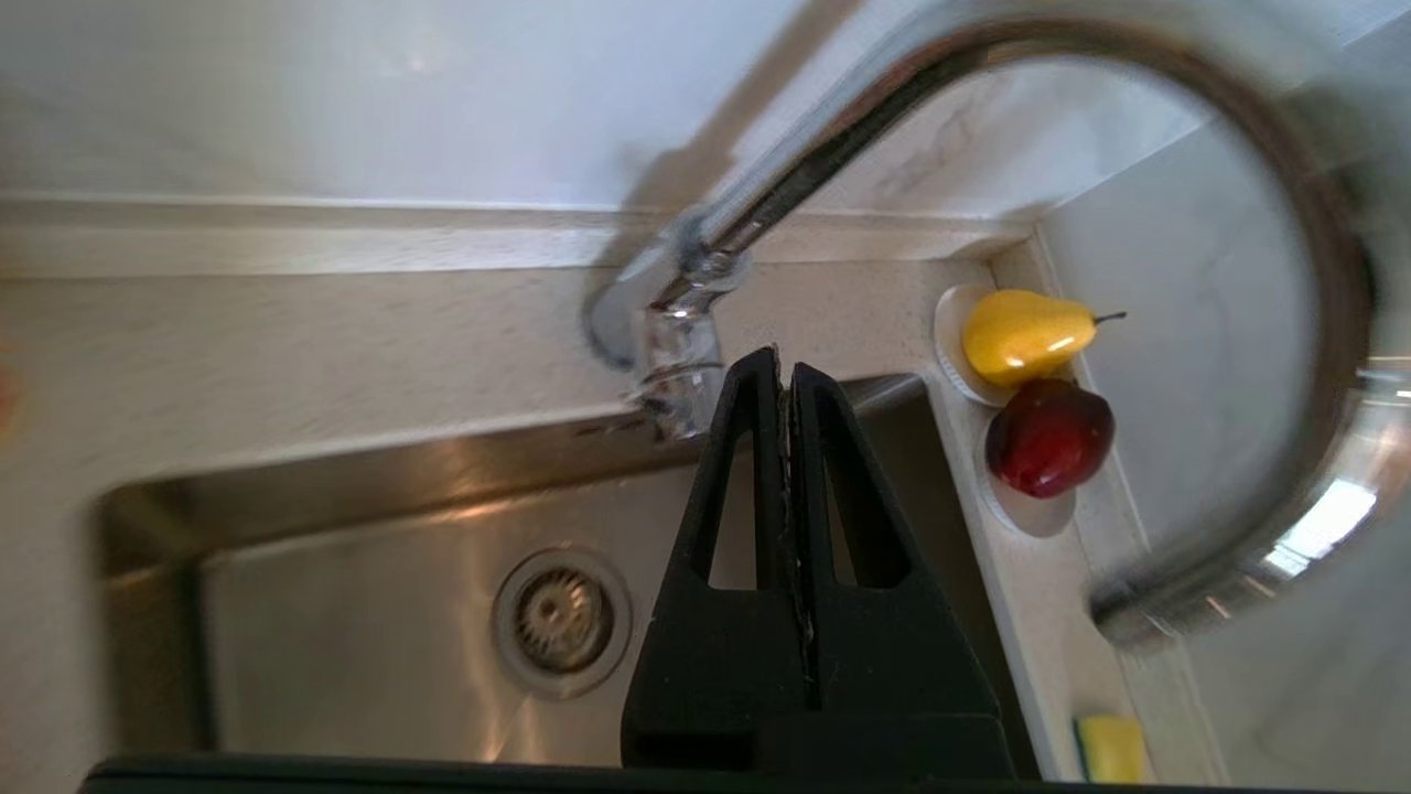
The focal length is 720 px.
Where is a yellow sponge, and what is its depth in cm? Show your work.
Location: (1109, 735)
Edge pixels: (1080, 749), (1143, 749)
Span in pixels = 1143 - 1080 = 63 px
True span ≈ 4.5 cm
Distance = focal length × true span / span in pixels = 720 × 4.5 / 63 = 51.4 cm
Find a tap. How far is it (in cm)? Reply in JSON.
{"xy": [1177, 42], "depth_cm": 17.9}
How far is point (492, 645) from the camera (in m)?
0.547
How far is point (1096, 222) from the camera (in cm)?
55.8
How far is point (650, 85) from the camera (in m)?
0.305
